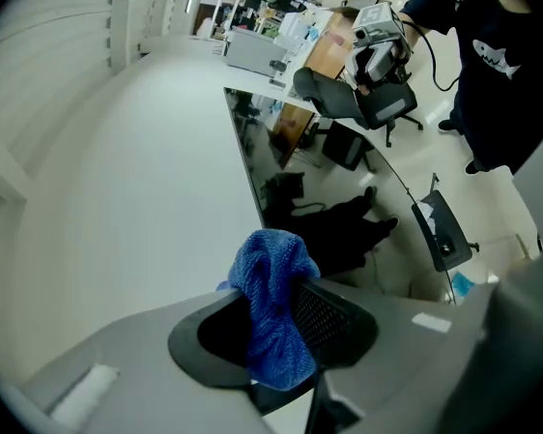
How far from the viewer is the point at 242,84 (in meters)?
1.218

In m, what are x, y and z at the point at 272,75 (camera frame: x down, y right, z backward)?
(-2.125, 0.027, -1.642)

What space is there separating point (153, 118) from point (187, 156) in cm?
42.0

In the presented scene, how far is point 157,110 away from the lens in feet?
2.173

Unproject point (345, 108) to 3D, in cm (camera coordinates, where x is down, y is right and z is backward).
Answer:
(-81.2, 56.5, -86.8)

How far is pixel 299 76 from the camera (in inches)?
30.62

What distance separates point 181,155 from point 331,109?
3.301ft

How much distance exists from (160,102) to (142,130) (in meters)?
0.351

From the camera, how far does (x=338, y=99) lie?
0.870m

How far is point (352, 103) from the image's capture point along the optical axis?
0.907 metres

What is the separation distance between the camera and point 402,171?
3.785 feet

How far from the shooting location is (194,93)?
869mm

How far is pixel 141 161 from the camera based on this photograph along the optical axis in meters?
0.520

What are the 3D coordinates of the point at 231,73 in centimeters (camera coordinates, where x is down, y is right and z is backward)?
(-173.6, -49.0, -127.5)

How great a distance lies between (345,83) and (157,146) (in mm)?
1543

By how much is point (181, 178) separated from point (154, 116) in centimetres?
55.1

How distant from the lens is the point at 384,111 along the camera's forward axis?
743mm
